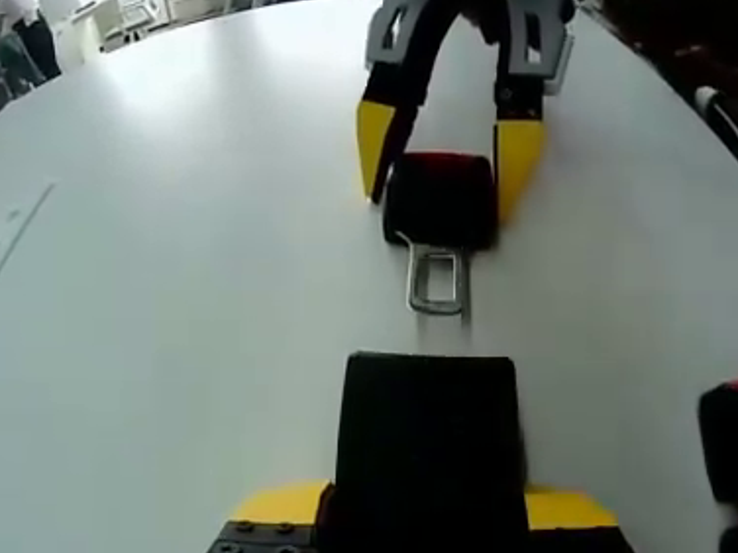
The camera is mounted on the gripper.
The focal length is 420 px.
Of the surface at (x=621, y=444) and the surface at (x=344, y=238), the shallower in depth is the surface at (x=621, y=444).
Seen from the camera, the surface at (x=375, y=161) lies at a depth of 196 millimetres.
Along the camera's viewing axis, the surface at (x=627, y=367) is 136 millimetres out.
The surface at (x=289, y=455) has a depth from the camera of 131 millimetres.
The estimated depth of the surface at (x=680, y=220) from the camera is 181 millimetres.
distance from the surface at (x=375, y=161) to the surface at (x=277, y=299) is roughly 80 millimetres
